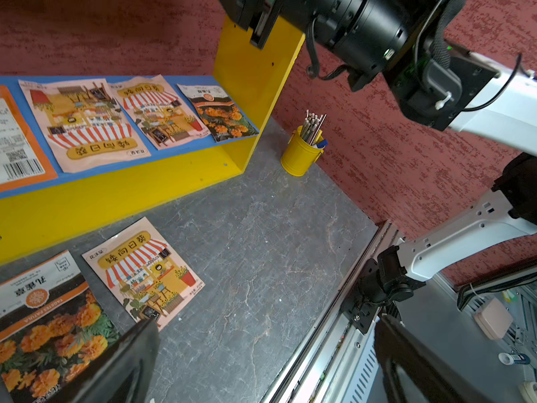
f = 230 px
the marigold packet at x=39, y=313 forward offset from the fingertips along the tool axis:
151 mm.
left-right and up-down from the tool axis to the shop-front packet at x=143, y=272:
Left by 212 mm and down by 196 mm.
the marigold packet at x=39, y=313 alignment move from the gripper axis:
Left by 313 mm and down by 185 mm.
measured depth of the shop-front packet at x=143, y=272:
396 mm.
